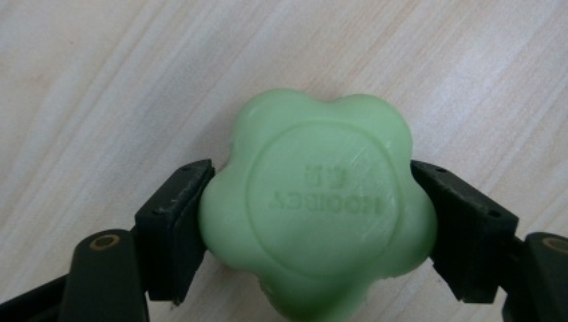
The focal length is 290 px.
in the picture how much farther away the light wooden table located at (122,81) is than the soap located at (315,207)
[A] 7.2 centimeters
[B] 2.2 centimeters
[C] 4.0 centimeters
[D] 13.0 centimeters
[C]
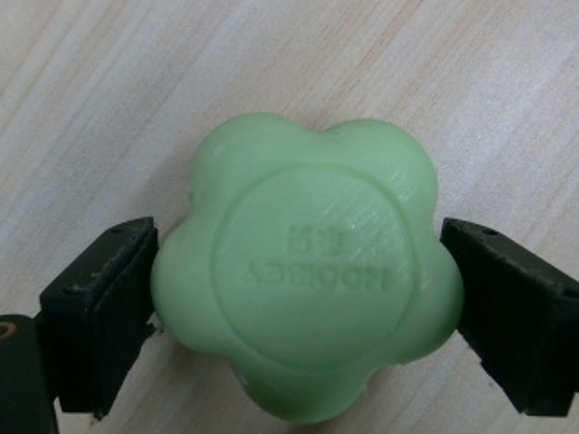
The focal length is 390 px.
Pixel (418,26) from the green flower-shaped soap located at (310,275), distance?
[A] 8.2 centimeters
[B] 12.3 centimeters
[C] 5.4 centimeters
[A]
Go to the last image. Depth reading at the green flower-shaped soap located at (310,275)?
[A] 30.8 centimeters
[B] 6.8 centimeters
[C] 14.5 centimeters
[B]
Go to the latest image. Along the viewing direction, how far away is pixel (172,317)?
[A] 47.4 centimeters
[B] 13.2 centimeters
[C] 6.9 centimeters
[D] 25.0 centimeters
[C]
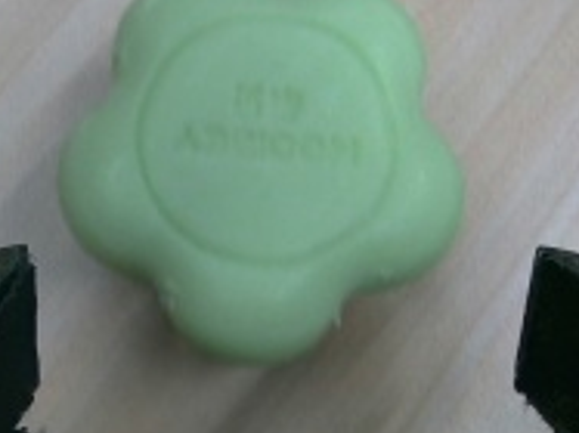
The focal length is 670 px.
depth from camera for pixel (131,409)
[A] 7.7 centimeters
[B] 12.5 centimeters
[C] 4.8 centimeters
[B]
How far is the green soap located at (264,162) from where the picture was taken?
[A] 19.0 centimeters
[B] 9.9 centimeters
[B]
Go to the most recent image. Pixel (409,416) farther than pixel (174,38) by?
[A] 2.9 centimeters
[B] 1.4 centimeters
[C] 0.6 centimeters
[A]
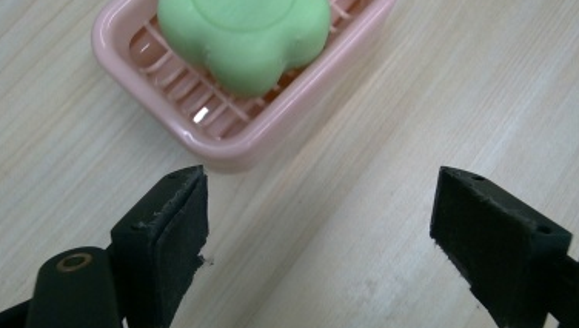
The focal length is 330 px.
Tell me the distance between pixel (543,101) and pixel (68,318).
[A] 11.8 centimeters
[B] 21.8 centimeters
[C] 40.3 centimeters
[B]
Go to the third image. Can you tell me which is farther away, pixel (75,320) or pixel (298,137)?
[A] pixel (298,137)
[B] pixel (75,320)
[B]
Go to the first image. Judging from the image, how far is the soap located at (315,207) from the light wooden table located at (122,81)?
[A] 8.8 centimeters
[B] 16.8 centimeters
[A]
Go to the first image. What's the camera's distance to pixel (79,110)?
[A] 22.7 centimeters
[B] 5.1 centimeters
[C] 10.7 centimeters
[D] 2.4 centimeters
[C]
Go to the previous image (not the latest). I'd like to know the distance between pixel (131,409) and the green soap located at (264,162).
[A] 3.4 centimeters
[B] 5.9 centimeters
[B]
